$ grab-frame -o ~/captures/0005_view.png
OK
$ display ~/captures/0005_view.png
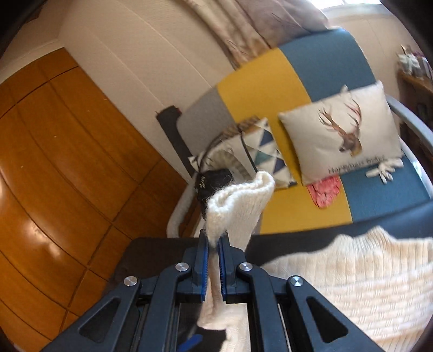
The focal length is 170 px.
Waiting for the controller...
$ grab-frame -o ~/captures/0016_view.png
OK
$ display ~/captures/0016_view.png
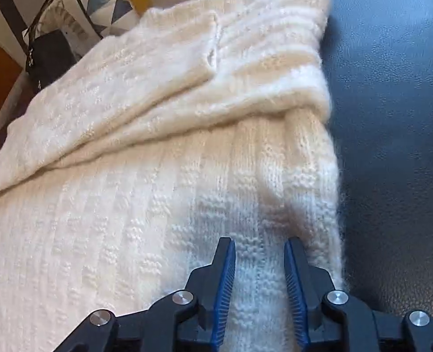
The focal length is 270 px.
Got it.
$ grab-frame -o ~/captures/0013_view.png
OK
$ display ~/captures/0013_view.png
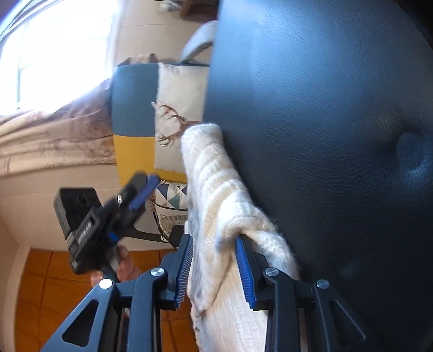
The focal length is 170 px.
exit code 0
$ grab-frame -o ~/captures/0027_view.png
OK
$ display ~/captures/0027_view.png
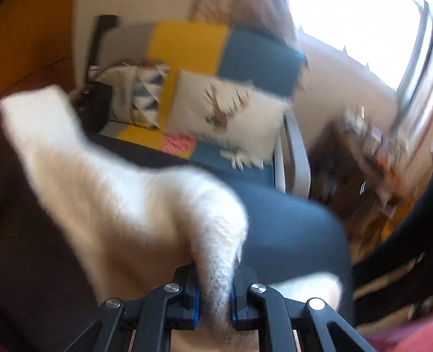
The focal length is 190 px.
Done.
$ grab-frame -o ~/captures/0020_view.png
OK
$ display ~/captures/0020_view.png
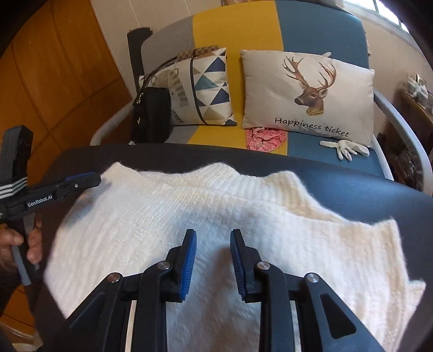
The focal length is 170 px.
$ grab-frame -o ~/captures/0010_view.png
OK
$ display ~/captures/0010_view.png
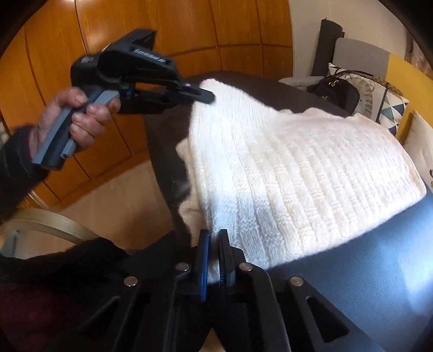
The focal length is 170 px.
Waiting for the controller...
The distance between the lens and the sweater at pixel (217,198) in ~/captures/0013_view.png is 13.3 centimeters.
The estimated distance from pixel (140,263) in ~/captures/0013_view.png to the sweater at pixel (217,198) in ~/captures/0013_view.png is 168.1 centimeters.
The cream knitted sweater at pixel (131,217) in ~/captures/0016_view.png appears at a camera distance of 16.6 centimeters.
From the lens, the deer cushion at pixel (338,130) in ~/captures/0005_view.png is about 44.6 centimeters away.
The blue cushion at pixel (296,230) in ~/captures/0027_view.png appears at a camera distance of 43.7 centimeters.
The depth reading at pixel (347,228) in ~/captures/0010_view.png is 11.3 centimeters.
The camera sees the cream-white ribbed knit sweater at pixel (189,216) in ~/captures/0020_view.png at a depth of 15.0 centimeters.
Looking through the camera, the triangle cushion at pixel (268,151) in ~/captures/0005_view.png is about 65.0 centimeters away.
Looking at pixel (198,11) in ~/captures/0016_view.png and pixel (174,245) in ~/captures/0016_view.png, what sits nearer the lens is pixel (174,245) in ~/captures/0016_view.png.
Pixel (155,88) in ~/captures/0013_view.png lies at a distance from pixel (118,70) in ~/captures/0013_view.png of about 24.7 centimeters.
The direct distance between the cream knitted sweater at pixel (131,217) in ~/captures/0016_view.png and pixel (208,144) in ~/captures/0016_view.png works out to 6.7 centimeters.
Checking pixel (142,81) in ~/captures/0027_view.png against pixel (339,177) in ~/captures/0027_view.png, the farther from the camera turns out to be pixel (339,177) in ~/captures/0027_view.png.
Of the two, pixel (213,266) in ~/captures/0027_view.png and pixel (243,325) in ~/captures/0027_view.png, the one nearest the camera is pixel (243,325) in ~/captures/0027_view.png.
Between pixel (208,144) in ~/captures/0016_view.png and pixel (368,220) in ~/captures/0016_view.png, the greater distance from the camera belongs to pixel (208,144) in ~/captures/0016_view.png.
